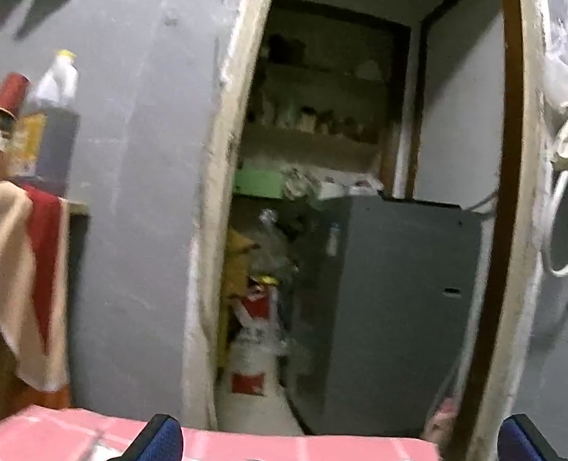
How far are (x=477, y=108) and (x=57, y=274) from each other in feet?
4.818

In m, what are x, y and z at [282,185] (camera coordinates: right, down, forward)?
(-0.012, -0.220, 1.832)

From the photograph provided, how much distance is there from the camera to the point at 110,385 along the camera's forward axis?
24.97 inches

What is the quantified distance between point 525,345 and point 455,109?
1.113 m

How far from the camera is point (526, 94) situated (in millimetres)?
800

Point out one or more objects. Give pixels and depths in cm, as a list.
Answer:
- grey cabinet (396, 314): 109.3 cm
- gas cylinder (254, 376): 153.3 cm
- doorway (366, 202): 106.8 cm

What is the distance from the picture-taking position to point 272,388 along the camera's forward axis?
1.561 metres

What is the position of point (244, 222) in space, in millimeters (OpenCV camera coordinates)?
(-185, -42, 1784)

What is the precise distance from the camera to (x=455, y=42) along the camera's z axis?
1522 millimetres

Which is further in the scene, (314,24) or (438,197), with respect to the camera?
(314,24)

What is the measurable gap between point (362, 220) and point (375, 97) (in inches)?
48.81

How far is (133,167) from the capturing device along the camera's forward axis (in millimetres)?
647

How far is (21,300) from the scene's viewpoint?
15.18 inches

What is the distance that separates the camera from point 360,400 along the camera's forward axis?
107.4 cm

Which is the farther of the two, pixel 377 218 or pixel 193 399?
pixel 377 218

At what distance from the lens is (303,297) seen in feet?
4.626

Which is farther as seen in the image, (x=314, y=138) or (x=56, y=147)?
(x=314, y=138)

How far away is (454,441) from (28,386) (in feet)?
3.360
